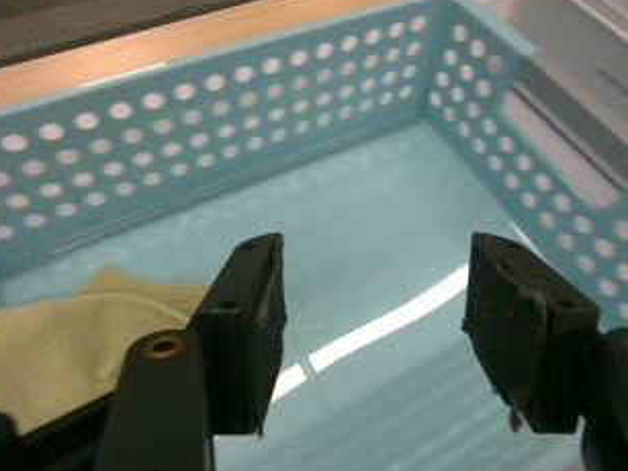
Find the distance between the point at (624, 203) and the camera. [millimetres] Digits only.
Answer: 189
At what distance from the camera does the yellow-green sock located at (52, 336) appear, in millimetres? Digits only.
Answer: 192
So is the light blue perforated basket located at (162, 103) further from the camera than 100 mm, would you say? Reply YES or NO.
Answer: YES
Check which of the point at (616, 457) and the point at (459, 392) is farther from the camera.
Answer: point at (459, 392)
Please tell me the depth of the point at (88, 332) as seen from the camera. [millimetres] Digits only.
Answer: 202
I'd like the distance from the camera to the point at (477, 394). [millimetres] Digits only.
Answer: 205
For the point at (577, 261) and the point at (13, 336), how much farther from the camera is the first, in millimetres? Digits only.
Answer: 37
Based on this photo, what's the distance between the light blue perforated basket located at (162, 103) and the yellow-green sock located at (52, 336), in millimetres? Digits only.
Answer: 114
